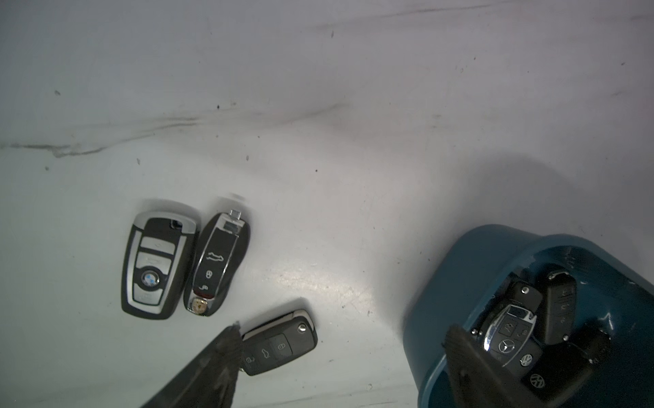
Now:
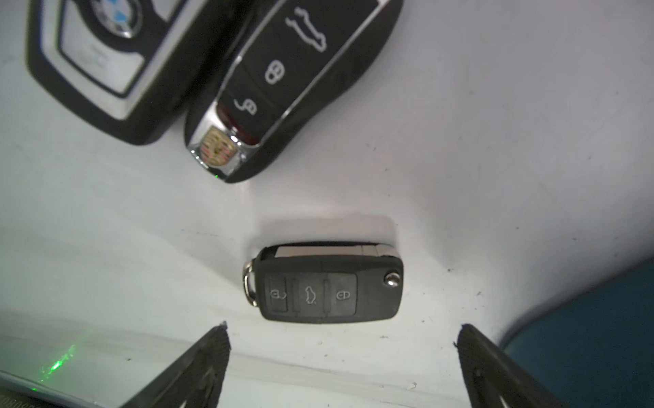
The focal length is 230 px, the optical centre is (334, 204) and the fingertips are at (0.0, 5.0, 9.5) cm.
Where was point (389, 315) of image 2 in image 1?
[311, 346]
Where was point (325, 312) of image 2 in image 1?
[276, 359]
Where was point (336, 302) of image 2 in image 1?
[280, 351]
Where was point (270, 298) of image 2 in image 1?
[247, 363]
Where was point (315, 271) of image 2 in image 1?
[262, 340]
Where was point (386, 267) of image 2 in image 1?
[296, 323]
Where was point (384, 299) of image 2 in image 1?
[303, 339]
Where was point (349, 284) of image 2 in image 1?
[282, 339]
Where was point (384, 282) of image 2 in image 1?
[299, 331]
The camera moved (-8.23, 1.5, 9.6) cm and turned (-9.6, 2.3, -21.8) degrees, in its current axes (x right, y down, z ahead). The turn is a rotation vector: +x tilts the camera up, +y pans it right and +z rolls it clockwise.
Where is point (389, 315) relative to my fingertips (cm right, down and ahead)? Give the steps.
Same point in image 1: (311, 346)
Lens distortion: small
With the camera's turn undone = (311, 346) rotated by (9.6, -2.3, 21.8) degrees = (263, 281)
Shift in x = 263 - 389 = -126 px
Pixels from centre = 263 - 334 = -71 px
Depth = (focal length · move right - pixels from centre · move ahead) / shift = (230 · (-8.23) - (-71) · 9.6) / (-126) = (-1892.9 - (-681.6)) / (-126) = -1211.3 / (-126) = 9.6 cm
Right of the camera ≈ 2.3 cm
Down from the camera ≈ 4.4 cm
Offset = (right, down, depth) - fingertips = (2.3, 4.4, 9.6) - (0.0, 5.0, 9.5) = (2.3, -0.6, 0.1) cm
Would closing now pinch that exact spot? maybe
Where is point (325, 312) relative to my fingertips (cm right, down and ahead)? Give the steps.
Same point in image 1: (276, 359)
Lens distortion: small
With the camera's turn undone = (276, 359) rotated by (9.6, -2.3, 21.8) degrees = (228, 280)
Shift in x = 228 - 325 = -97 px
Pixels from centre = 228 - 334 = -106 px
Depth = (focal length · move right - pixels from centre · move ahead) / shift = (230 · (-8.23) - (-106) · 9.6) / (-97) = (-1892.9 - (-1017.6)) / (-97) = -875.3 / (-97) = 9.0 cm
Right of the camera ≈ -0.4 cm
Down from the camera ≈ 4.0 cm
Offset = (right, down, depth) - fingertips = (-0.4, 4.0, 9.0) - (0.0, 5.0, 9.5) = (-0.4, -1.0, -0.5) cm
Would closing now pinch that exact spot? maybe
